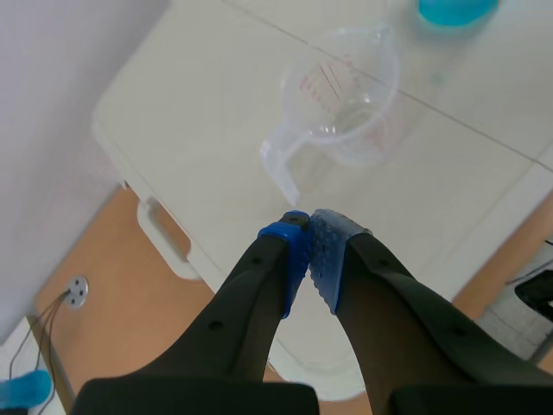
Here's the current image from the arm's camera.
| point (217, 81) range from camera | 42.7 centimetres |
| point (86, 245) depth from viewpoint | 78.1 centimetres |
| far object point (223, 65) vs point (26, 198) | point (26, 198) |
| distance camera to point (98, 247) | 76.2 centimetres |
